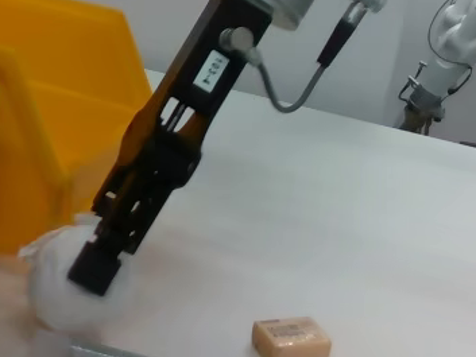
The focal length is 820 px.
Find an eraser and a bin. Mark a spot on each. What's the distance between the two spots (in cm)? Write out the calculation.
Eraser: at (283, 341), depth: about 38.7 cm
Bin: at (60, 57), depth: about 54.3 cm
Gap in the image plane: about 18.3 cm
Depth gap = 54.3 - 38.7 = 15.6 cm
Total distance = sqrt(gap in the image plane^2 + depth gap^2) = sqrt(18.3^2 + 15.6^2) = 24.0 cm
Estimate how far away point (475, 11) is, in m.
1.847
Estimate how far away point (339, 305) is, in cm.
45.6
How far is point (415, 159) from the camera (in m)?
0.704
